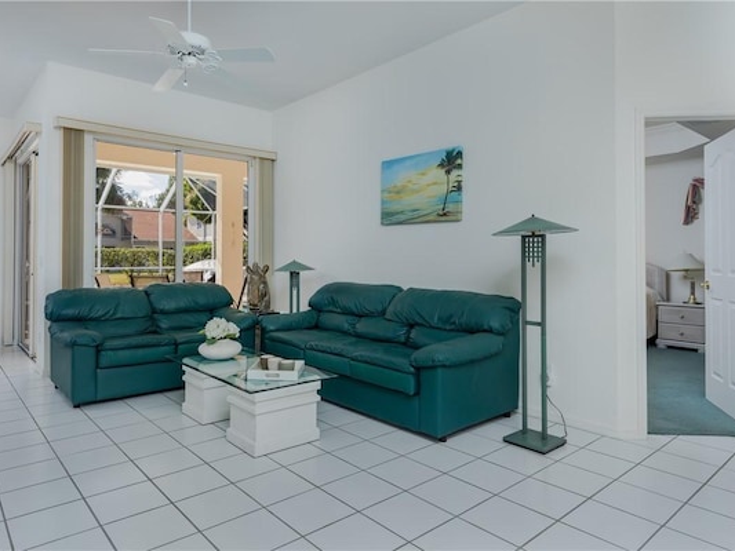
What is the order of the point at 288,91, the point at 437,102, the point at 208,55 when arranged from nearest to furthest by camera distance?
the point at 208,55 < the point at 437,102 < the point at 288,91

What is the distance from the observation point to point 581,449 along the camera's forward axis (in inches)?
125

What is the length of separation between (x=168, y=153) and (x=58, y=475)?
3.96 metres

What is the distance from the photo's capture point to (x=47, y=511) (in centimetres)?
225

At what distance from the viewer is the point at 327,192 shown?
561 centimetres

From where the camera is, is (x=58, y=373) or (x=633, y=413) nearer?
(x=633, y=413)

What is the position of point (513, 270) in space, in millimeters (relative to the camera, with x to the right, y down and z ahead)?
(1117, -37, 3887)

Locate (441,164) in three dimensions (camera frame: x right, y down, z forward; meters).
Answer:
(0.64, -0.96, 4.37)

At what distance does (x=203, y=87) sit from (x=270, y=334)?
9.61ft

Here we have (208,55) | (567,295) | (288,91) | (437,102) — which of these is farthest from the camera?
(288,91)

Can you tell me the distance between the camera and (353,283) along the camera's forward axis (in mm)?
5053

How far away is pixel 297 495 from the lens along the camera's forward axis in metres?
2.49

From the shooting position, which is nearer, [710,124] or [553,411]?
[553,411]

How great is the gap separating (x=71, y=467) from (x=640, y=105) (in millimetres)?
4156

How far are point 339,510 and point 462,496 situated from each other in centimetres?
63

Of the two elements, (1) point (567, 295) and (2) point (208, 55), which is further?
(1) point (567, 295)

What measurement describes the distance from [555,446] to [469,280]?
149 centimetres

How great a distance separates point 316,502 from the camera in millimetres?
2420

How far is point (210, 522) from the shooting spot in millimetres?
2200

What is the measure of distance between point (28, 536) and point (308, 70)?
4.42 m

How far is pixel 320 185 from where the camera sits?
5705 millimetres

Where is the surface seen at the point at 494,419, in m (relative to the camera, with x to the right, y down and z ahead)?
(0.93, 1.06, 3.73)

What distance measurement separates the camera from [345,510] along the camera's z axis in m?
2.35
